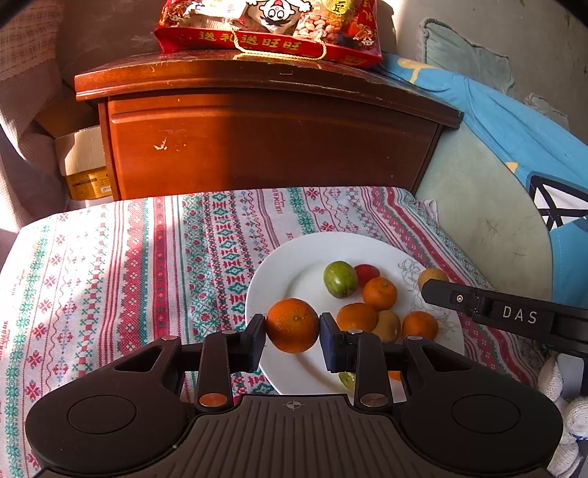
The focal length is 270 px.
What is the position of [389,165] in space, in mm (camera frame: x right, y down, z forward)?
(137, -129, 369)

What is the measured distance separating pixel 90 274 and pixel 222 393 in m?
0.230

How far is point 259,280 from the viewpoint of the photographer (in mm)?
229

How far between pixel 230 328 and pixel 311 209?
0.185 meters

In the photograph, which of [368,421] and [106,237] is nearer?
[368,421]

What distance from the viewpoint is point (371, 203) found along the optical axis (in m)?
0.371

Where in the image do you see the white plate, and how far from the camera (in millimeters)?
(294, 257), 260 millimeters

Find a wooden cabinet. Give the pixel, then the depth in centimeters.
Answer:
(257, 139), 29.2 centimeters

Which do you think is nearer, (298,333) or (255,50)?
(298,333)

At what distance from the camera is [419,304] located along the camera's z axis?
254 mm

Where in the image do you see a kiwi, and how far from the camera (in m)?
(386, 325), 0.206 m

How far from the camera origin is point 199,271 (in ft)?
0.790

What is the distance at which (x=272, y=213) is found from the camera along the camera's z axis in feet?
1.033

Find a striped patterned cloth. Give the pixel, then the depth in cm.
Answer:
(129,275), 22.1 cm

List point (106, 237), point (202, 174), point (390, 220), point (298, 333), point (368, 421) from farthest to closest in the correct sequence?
1. point (390, 220)
2. point (202, 174)
3. point (106, 237)
4. point (298, 333)
5. point (368, 421)

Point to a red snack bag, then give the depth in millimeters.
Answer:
(268, 26), 335 millimeters

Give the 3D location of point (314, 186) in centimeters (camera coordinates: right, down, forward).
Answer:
(2.5, -9.1, 36.1)

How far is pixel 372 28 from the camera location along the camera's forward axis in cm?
34.9

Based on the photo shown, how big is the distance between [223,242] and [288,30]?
37.7 cm

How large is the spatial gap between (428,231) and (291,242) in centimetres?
20.6

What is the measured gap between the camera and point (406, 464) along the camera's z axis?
0.038 m

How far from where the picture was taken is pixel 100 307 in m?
0.192

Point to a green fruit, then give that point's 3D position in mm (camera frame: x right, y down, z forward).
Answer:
(340, 279), at (38, 21, 231)
